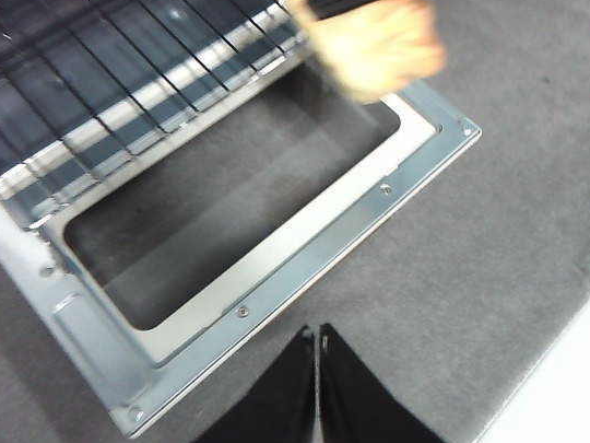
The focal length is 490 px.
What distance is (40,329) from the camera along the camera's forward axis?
320 millimetres

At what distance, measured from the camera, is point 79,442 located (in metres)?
0.295

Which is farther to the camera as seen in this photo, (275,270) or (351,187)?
(351,187)

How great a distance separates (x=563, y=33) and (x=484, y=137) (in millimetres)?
143

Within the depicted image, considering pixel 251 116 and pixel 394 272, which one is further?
pixel 251 116

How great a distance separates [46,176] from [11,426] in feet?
0.487

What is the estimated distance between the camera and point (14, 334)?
0.318 m

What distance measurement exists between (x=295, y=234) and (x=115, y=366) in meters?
0.124

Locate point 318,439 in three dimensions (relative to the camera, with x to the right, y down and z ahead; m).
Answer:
(0.014, 0.130, 0.297)

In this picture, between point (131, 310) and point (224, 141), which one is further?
point (224, 141)

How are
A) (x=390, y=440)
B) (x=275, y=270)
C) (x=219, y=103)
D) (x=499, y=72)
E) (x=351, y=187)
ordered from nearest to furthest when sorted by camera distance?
(x=390, y=440) → (x=275, y=270) → (x=351, y=187) → (x=219, y=103) → (x=499, y=72)

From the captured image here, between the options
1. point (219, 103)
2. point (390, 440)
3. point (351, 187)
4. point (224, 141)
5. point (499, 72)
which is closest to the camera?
point (390, 440)

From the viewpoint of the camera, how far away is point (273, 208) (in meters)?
0.358

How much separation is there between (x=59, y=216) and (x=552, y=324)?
0.324 m

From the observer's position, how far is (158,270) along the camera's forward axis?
0.337 meters

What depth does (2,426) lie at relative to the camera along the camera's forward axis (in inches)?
11.69

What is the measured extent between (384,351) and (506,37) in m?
0.299

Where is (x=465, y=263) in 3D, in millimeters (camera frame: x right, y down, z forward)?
(121, 29, 346)

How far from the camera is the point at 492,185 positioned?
37.2cm

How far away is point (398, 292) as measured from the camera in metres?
0.337

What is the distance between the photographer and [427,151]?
1.095ft

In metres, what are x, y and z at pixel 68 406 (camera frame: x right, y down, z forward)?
(-0.134, 0.110, 0.302)

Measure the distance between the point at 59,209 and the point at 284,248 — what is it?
0.137 m
